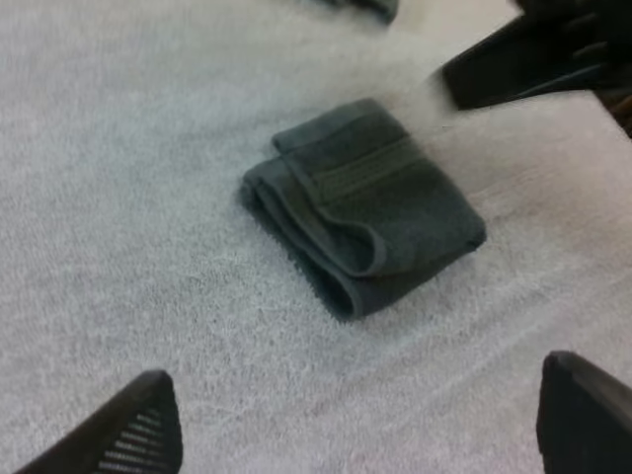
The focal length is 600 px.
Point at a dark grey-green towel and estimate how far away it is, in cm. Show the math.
Position in the image: (365, 212)
Endpoints: (295, 128), (420, 282)
Span in the image = sqrt((420 - 295)^2 + (282 - 128)^2) = 198 px
Physical span ≈ 13.1 cm
Depth = focal length * physical span / span in the image = 600 * 13.1 / 198 = 39.7 cm
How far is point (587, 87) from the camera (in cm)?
25.2
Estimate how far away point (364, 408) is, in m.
0.326
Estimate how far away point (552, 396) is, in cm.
9.1
